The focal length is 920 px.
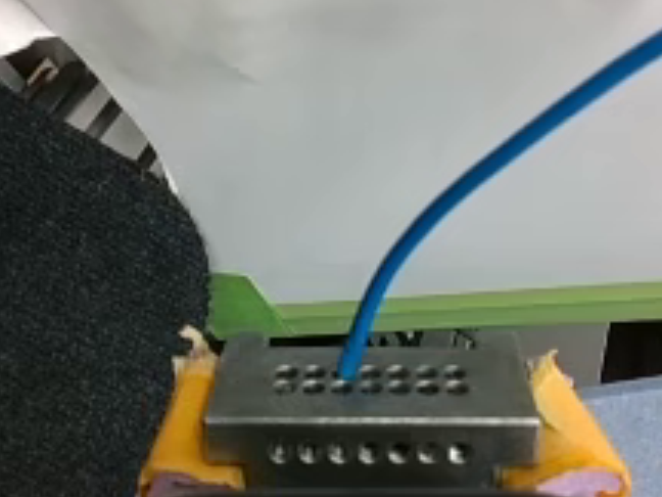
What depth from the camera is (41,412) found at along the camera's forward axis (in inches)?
14.72

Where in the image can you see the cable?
[485, 170]

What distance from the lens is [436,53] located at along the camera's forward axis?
0.301 meters

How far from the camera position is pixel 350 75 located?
32.7 centimetres

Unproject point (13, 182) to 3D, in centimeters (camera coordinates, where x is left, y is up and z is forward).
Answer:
(13.5, 2.8, 39.8)

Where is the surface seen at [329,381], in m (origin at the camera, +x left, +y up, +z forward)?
(0.000, -0.017, 0.120)

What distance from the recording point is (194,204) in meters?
0.431

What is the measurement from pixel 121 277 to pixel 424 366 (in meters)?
0.303

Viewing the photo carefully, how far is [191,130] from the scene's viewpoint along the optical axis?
39.7 cm

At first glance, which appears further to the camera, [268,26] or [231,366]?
[268,26]

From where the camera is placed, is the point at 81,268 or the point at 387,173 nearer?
the point at 387,173

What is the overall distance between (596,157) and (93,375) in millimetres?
222

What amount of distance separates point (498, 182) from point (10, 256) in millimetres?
202

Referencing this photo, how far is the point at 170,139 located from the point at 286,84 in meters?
0.084

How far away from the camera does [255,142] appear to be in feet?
1.253

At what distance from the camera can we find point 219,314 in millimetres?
481

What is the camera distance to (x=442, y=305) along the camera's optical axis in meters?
0.413

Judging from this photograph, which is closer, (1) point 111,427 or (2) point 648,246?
(2) point 648,246
